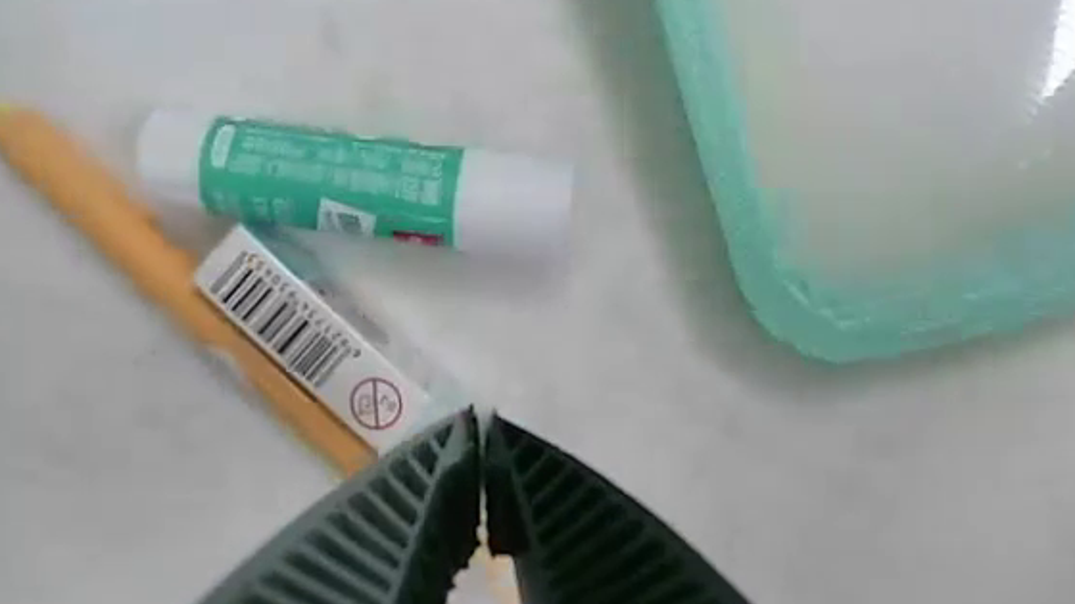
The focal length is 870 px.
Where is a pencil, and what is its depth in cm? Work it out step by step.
Pixel: (81, 188)
Edges: (154, 300), (193, 260)
Size in pixels = sqrt((193 - 154)^2 + (300 - 260)^2) = 56 px
Physical size ≈ 1.0 cm
Distance = focal length * physical size / size in pixels = 870 * 1.0 / 56 = 15.5 cm
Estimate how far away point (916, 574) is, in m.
0.173
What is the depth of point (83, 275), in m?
0.167
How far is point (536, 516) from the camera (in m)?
0.112
